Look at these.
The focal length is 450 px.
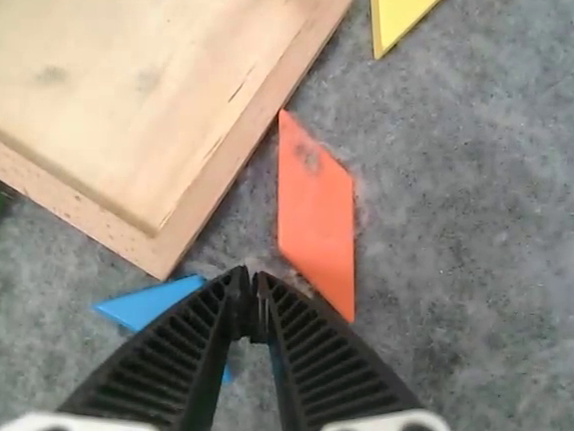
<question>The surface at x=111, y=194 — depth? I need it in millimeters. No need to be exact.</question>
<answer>147 millimeters</answer>
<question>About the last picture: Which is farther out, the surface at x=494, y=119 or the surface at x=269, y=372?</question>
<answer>the surface at x=494, y=119</answer>
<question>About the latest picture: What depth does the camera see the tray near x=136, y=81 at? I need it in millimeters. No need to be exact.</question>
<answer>154 millimeters</answer>
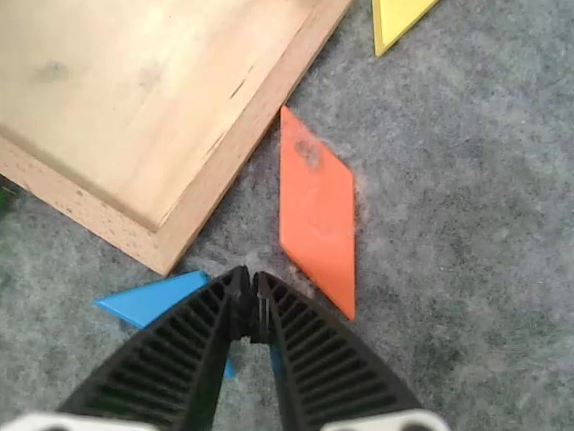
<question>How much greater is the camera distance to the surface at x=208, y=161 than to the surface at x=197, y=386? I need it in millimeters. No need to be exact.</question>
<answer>62 millimeters</answer>
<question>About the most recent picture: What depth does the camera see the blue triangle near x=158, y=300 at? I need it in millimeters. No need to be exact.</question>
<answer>139 millimeters</answer>
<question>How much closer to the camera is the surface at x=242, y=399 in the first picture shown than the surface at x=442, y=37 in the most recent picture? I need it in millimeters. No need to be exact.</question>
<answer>31 millimeters</answer>
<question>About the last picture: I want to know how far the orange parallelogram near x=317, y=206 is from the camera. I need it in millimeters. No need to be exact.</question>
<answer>149 millimeters</answer>
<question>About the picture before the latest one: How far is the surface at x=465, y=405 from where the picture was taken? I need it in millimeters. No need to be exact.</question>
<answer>156 millimeters</answer>
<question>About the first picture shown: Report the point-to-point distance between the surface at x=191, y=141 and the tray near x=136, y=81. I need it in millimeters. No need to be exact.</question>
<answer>28 millimeters</answer>
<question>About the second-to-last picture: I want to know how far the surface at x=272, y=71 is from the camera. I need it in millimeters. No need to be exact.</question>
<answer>157 millimeters</answer>
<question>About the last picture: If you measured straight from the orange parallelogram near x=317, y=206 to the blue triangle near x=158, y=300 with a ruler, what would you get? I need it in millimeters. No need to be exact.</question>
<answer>58 millimeters</answer>
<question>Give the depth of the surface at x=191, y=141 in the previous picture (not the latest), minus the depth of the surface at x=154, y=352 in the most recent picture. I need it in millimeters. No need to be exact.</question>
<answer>62 millimeters</answer>
